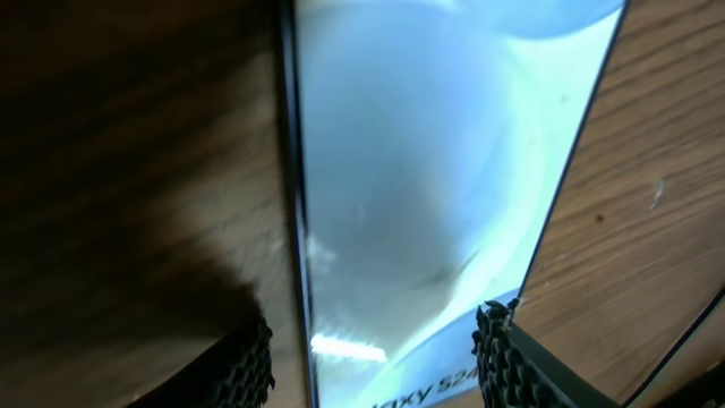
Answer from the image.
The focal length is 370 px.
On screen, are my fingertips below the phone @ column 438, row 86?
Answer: yes
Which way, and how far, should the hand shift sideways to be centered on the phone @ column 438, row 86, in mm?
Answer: right 17 millimetres
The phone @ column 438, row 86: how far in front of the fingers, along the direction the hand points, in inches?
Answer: 0.3 inches
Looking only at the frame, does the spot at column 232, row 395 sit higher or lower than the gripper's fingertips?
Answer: lower
